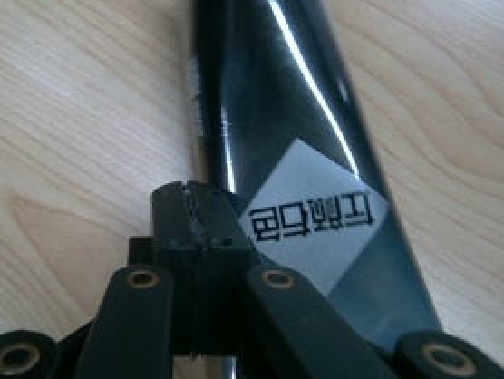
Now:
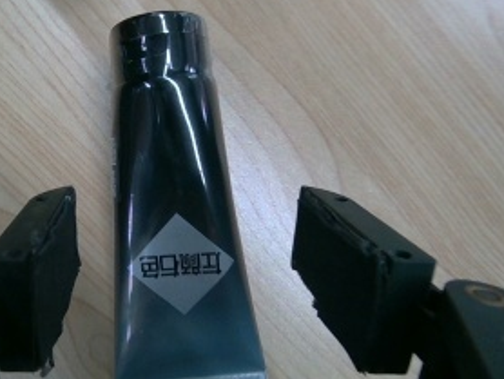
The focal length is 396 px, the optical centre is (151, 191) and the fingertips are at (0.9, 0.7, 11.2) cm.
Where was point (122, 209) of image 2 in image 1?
[213, 149]
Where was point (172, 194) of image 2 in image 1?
[285, 112]
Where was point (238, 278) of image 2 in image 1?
[396, 230]
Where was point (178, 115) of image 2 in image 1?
[266, 1]
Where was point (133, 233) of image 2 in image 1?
[235, 176]
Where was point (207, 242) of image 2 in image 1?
[347, 176]
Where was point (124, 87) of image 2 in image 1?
out of view
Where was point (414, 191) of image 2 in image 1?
out of view
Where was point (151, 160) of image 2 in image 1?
[251, 68]
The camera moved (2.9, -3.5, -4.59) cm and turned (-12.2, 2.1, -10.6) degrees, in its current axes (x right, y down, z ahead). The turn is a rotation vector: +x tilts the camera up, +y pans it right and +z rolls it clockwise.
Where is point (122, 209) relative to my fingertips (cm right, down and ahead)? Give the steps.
Same point in image 1: (213, 149)
Lens distortion: small
With the camera's turn undone = (213, 149) rotated by (12.2, -2.1, 10.6) degrees = (216, 73)
Disparity in y = 73 − 209 = -136 px
Pixels from centre = 73 − 191 = -118 px
Depth = (focal length × move down − pixels from centre × move ahead) ÷ disparity = (396 × (-3.5) − (-118) × (-4.59)) ÷ (-136) = (-1386 − 541.62) ÷ (-136) = -1927.62 ÷ (-136) = 14.2 cm
Right of the camera = (x − centre x) × depth ÷ focal length = (122 − 151) × 14.2 ÷ 396 = -1.0 cm
Down from the camera = (y − centre y) × depth ÷ focal length = (209 − 191) × 14.2 ÷ 396 = 0.6 cm
From the fingertips = (right, down, depth) − fingertips = (-1.0, 0.6, 14.2) − (0.9, 0.7, 11.2) = (-1.9, -0.1, 3.0) cm
Would the fingertips close on that exact spot? no
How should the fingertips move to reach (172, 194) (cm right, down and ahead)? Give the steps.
Same point in image 1: (285, 112)
Lens distortion: small
With the camera's turn undone = (285, 112) rotated by (12.2, -2.1, 10.6) degrees = (297, 48)
Disparity in y = 48 − 194 = -146 px
Pixels from centre = 48 − 191 = -143 px
Depth = (focal length × move down − pixels from centre × move ahead) ÷ disparity = (396 × (-3.5) − (-143) × (-4.59)) ÷ (-146) = (-1386 − 656.37) ÷ (-146) = -2042.37 ÷ (-146) = 14.0 cm
Right of the camera = (x − centre x) × depth ÷ focal length = (172 − 151) × 14.0 ÷ 396 = 0.7 cm
Down from the camera = (y − centre y) × depth ÷ focal length = (194 − 191) × 14.0 ÷ 396 = 0.1 cm
From the fingertips = (right, down, depth) − fingertips = (0.7, 0.1, 14.0) − (0.9, 0.7, 11.2) = (-0.2, -0.6, 2.8) cm
Would the fingertips close on that exact spot? no
